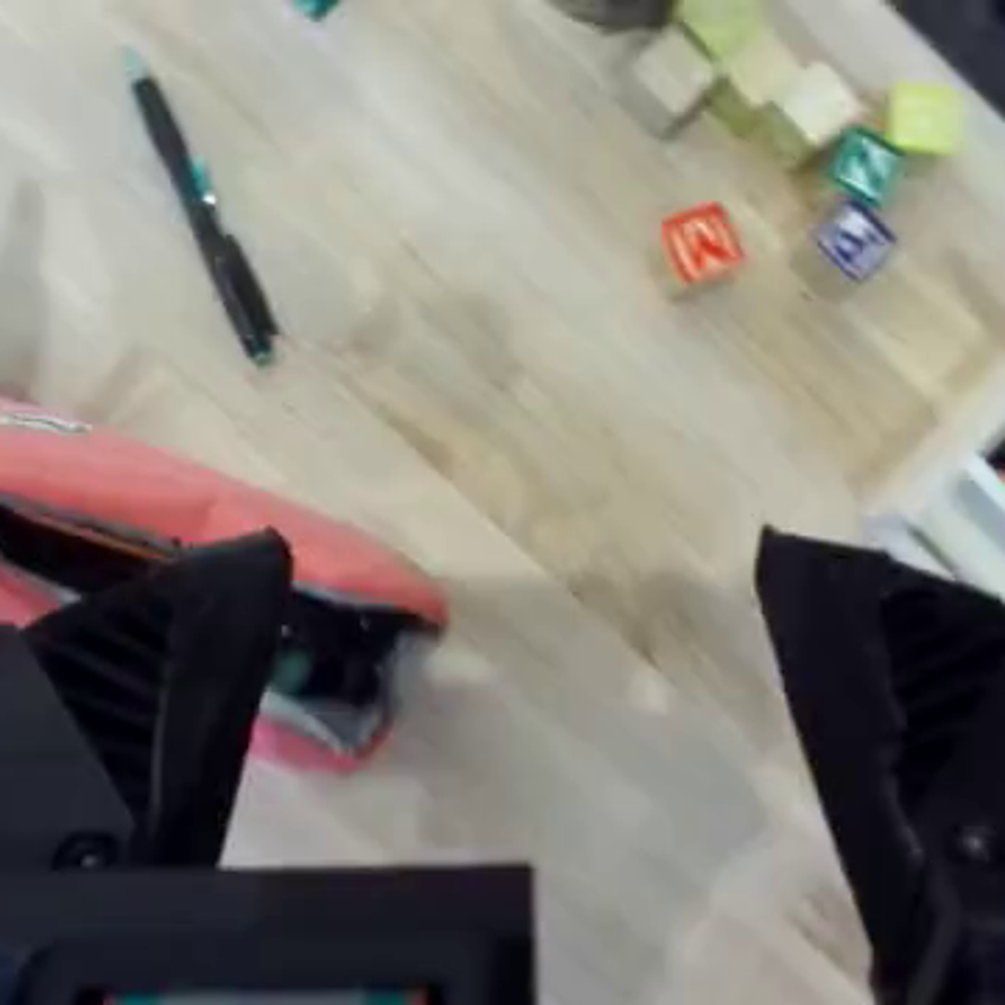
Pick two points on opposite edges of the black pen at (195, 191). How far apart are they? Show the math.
Physical span ≈ 14.6 cm
Opposite edges: (134, 54), (270, 360)
Span in pixels = √((270 − 134)² + (360 − 54)²) = 335 px
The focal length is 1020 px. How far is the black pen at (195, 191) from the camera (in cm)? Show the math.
Depth = focal length × physical span / span in pixels = 1020 × 14.6 / 335 = 44.5 cm
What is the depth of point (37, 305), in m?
0.429
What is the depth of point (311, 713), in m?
0.382
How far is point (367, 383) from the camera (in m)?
0.446
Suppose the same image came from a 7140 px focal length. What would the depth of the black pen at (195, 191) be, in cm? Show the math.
Depth = focal length × physical span / span in pixels = 7140 × 14.6 / 335 = 311.2 cm
